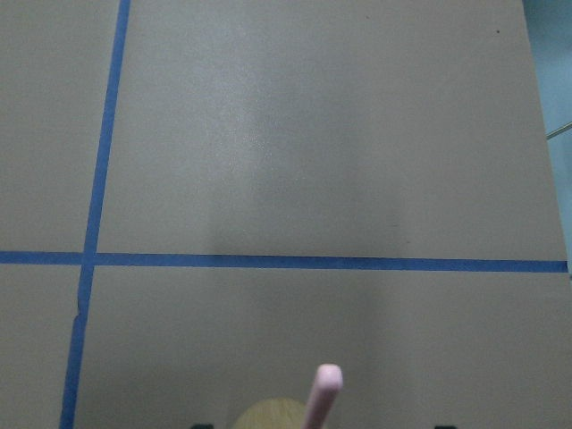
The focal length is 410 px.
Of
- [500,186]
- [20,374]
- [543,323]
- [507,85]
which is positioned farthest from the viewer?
[507,85]

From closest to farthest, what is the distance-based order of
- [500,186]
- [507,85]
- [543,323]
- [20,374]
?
[20,374] → [543,323] → [500,186] → [507,85]

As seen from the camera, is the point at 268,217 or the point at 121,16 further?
the point at 121,16

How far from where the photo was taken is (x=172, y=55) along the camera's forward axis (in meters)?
0.382

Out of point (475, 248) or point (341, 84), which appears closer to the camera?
point (475, 248)

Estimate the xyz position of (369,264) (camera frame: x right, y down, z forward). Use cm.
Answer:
(6.9, 4.3, 34.4)

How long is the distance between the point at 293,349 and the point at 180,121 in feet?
0.711

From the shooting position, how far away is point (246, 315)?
32.7cm

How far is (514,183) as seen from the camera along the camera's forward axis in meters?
0.373

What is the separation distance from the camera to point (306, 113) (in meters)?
0.376

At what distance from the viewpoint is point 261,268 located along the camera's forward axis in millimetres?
338

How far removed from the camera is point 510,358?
33.3 centimetres

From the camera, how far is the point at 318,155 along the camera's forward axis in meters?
0.367

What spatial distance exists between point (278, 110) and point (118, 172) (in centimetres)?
14.9

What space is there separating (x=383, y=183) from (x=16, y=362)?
32.3 cm

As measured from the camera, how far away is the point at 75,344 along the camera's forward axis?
31.3cm

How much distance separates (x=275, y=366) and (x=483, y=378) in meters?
0.166

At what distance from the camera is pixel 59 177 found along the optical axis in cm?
34.5

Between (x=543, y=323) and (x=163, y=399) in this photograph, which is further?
(x=543, y=323)

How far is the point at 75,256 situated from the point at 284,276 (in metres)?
0.168

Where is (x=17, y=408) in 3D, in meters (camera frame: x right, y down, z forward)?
(-0.196, 0.143, 0.299)

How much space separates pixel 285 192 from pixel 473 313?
185 mm

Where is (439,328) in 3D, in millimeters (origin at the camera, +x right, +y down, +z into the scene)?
(123, 94, 335)
